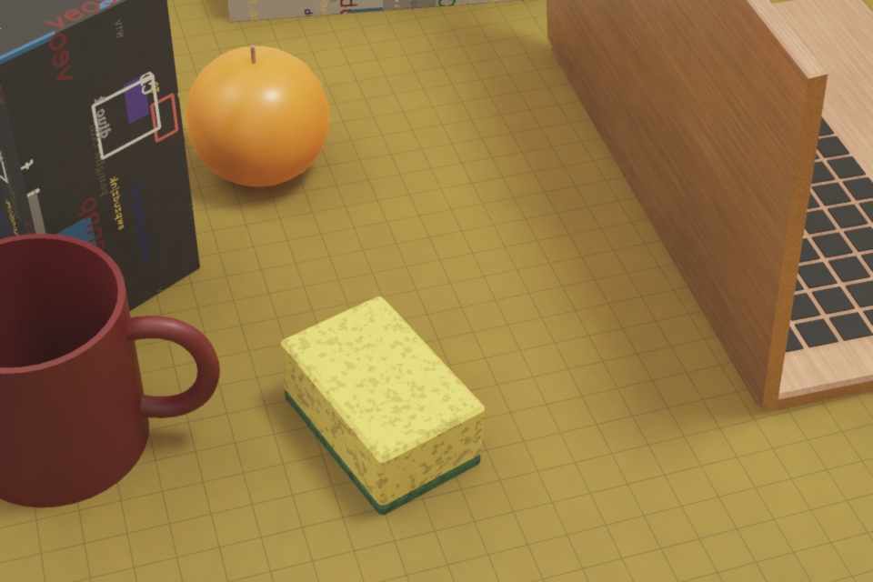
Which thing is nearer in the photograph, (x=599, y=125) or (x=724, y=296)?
(x=724, y=296)

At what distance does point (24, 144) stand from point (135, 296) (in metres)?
0.13

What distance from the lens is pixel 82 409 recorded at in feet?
1.91

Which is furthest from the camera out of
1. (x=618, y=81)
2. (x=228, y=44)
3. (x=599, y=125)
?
(x=228, y=44)

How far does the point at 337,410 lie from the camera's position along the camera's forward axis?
61.1 cm

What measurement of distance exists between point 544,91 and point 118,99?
1.012 feet

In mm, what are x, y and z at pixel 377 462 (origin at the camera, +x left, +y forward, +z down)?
(25, 593, 73)

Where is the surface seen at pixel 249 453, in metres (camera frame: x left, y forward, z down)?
(0.086, 0.641, 0.075)

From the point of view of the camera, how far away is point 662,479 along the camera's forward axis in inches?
25.08

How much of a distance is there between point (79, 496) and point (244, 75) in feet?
0.79

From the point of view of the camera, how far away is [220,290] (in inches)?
28.21

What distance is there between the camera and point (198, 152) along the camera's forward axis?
75.0cm

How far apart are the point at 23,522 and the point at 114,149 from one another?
17.1 cm

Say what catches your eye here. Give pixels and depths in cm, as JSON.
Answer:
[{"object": "mug", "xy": [87, 390], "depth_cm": 57.8}, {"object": "laptop", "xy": [746, 167], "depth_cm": 60.5}]

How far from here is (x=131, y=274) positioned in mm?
689

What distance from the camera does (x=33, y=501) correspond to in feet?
2.01

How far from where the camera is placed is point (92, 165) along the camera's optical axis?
2.071ft
